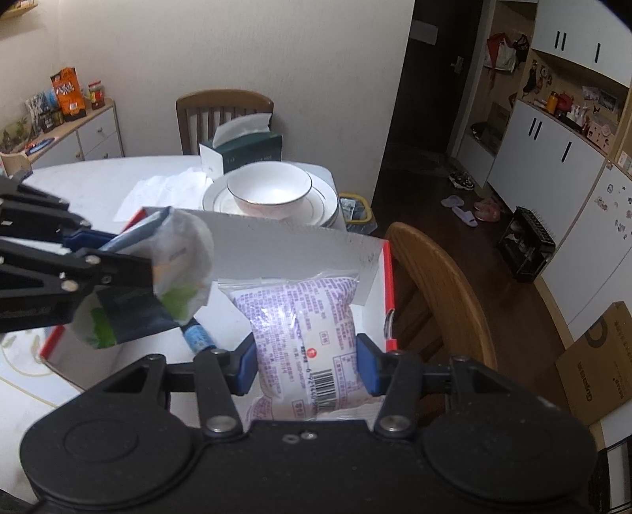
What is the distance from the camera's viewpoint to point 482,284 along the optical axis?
1503 mm

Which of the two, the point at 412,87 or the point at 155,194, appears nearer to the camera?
the point at 155,194

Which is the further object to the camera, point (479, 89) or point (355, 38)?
point (479, 89)

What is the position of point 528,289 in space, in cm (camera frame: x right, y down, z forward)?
(141.1, 12.5, 150.9)

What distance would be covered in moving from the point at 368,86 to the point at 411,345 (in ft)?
3.432

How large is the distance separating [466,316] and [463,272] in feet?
4.619

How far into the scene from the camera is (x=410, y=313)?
0.495 metres

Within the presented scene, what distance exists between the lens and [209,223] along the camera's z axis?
30.5 cm

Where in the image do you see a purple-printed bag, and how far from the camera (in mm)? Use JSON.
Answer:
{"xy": [304, 316], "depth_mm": 135}

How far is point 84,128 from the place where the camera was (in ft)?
2.786

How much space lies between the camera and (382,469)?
43mm

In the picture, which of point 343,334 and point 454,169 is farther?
point 454,169

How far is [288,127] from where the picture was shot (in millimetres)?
1179

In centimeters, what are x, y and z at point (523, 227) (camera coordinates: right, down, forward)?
(139.1, -27.4, 152.6)

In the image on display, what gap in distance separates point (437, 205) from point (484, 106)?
48.53 inches

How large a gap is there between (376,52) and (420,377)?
1.254 meters

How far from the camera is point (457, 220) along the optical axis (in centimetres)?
192.7

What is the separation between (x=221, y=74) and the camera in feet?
3.252
